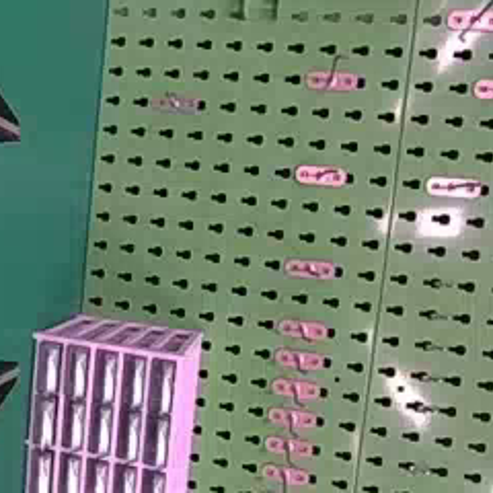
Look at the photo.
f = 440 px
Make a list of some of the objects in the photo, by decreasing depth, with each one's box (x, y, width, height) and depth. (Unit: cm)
pink pegboard hook: [152, 92, 51, 23], 74.4 cm
pink pegboard hook: [265, 435, 49, 23], 74.3 cm
pink pegboard hook: [269, 409, 51, 22], 73.6 cm
pink pegboard hook: [271, 378, 52, 27], 73.0 cm
pink pegboard hook: [275, 349, 50, 23], 72.9 cm
pink pegboard hook: [279, 320, 52, 21], 72.6 cm
pink pegboard hook: [283, 259, 58, 20], 72.3 cm
pink pegboard hook: [296, 164, 53, 25], 70.7 cm
pink pegboard hook: [306, 72, 56, 20], 70.6 cm
pink pegboard hook: [425, 177, 60, 22], 68.4 cm
pink drawer cabinet: [27, 314, 174, 179], 61.9 cm

